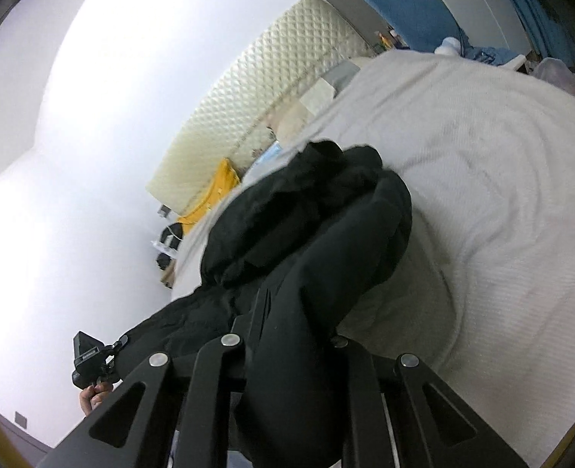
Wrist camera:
> I want to know how far the spot at (x=279, y=88) is from the camera.
[a] 78.2 cm
[b] 115.0 cm
[b]
> The spot at (x=465, y=275) or the spot at (x=128, y=64): which one is nearer the camera?
[a] the spot at (x=465, y=275)
[b] the spot at (x=128, y=64)
[a]
> Tell me which of the spot at (x=457, y=333) and the spot at (x=370, y=366) is more distant from the lens.
[a] the spot at (x=370, y=366)
[b] the spot at (x=457, y=333)
[b]
